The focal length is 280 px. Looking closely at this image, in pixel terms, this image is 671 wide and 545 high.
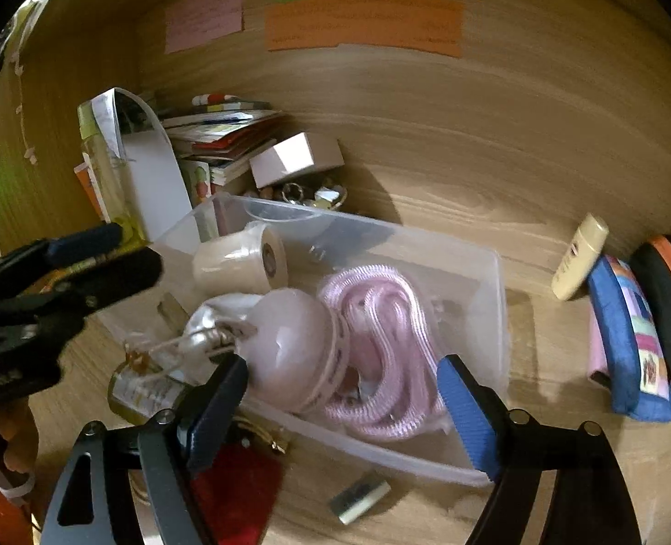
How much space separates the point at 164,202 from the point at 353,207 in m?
0.225

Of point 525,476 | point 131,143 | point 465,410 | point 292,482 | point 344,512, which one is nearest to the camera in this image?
point 525,476

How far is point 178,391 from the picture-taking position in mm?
131

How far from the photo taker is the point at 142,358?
0.412ft

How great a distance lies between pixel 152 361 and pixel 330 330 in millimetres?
102

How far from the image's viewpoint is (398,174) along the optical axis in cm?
29.4

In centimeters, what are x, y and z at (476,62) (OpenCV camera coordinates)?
(12.8, -19.6, 18.4)

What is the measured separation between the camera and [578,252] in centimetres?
20.9

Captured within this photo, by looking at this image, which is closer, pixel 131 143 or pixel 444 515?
pixel 444 515

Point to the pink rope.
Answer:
(382, 348)

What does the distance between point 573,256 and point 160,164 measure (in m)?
0.433

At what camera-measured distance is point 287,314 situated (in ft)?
0.402

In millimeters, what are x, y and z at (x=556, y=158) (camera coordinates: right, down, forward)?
(219, -118, 203)

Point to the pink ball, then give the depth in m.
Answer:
(291,343), 0.115 m

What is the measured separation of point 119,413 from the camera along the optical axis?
115mm

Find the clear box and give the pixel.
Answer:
(496, 301)

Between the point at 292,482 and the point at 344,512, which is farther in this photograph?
the point at 292,482

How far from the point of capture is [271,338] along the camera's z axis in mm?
117

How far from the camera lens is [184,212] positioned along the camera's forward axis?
10.62 inches

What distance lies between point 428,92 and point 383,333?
228 millimetres
